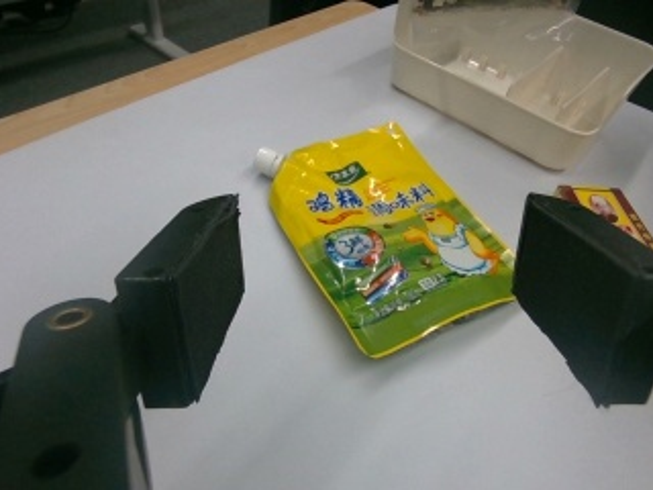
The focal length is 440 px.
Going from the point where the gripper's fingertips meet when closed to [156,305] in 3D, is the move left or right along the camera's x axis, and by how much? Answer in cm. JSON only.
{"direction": "left", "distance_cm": 3.9}

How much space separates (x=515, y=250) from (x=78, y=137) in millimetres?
368

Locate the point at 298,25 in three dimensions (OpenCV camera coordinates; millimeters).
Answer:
(-37, -297, 601)

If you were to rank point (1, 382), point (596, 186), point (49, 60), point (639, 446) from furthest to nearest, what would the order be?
point (49, 60)
point (596, 186)
point (639, 446)
point (1, 382)

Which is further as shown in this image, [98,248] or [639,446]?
[98,248]

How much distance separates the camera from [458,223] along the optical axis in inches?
12.98

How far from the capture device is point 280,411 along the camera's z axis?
0.796 ft

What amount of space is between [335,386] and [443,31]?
413 millimetres

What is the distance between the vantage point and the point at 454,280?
0.929 ft

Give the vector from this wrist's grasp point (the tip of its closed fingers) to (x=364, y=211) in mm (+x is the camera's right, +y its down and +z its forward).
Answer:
(19, -21, 233)

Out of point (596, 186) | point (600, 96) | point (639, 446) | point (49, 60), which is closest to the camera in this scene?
point (639, 446)

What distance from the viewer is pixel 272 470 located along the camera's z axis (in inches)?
8.74

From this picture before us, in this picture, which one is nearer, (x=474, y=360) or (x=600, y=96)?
(x=474, y=360)

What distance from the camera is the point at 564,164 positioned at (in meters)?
0.41

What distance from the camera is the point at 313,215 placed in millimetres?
326

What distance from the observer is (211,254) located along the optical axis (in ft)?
0.29

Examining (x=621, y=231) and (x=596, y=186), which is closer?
(x=621, y=231)

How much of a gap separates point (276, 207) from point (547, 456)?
23.8 centimetres

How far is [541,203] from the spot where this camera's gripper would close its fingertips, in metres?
0.04

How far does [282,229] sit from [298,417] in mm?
135

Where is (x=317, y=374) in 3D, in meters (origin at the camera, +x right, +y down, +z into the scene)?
(-0.005, 0.075, 0.258)

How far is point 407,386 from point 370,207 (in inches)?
5.65

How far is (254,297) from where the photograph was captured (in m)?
0.29

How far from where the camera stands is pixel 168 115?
41.3 cm

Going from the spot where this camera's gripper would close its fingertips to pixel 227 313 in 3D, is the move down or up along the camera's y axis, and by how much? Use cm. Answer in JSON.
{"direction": "down", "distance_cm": 1.9}

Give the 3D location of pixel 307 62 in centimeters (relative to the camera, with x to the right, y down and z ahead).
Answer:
(-2.1, -20.9, 50.8)

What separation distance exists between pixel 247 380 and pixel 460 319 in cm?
14.3
